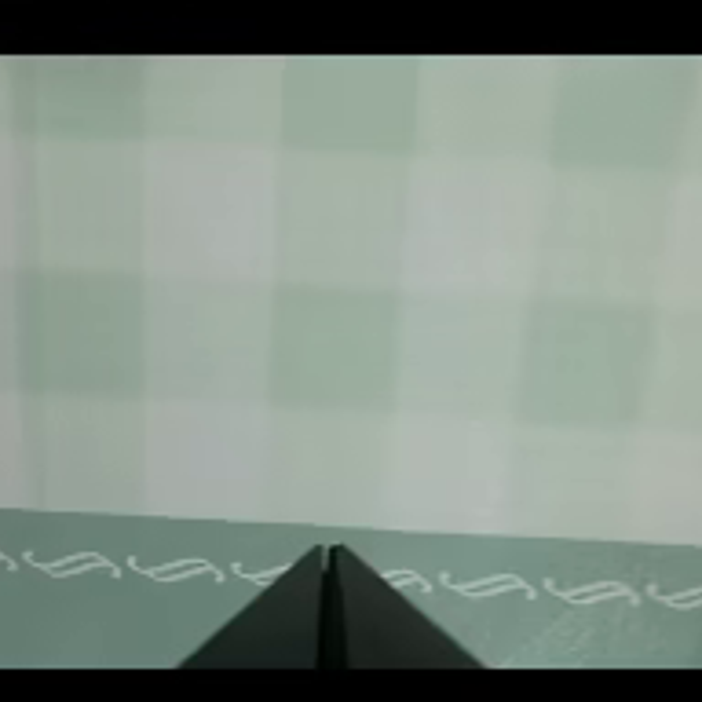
The distance between the lens and point (572, 440) is 285 millimetres.
Measured from the camera, point (195, 469) is 282 millimetres away.
In the real scene, point (144, 334) and point (195, 469) are separated by 49 millimetres, point to point.
The camera is separated from point (155, 374) by 276 millimetres.
